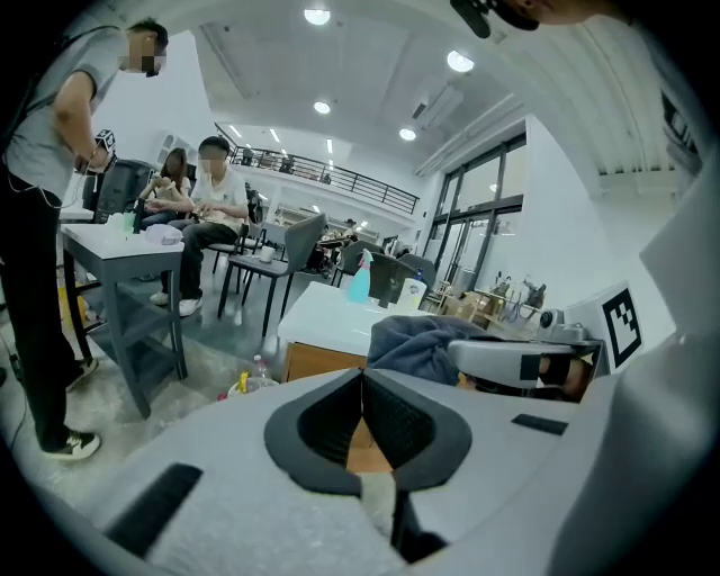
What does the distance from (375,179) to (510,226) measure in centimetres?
455.4

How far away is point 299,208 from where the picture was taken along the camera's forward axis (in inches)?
216.05

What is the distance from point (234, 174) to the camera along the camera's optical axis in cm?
99.0

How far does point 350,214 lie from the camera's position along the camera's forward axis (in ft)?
18.827

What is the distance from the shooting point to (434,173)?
5123 millimetres

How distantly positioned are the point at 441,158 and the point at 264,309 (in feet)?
20.396

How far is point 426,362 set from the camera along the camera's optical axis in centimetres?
13.3

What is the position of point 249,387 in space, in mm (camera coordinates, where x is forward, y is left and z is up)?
(611, 500, -454)

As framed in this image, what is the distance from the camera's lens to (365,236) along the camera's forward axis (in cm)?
604.8

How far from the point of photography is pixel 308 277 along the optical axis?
10.052 feet

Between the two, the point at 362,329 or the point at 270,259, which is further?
the point at 270,259

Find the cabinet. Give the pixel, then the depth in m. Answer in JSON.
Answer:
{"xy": [313, 361], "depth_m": 0.325}

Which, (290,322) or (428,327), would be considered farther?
(290,322)

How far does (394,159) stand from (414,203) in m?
1.769

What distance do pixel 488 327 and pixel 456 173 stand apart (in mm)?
5097

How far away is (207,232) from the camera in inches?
33.36

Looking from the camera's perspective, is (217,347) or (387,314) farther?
(217,347)

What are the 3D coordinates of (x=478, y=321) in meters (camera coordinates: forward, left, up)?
(2.169, -1.711, -0.514)
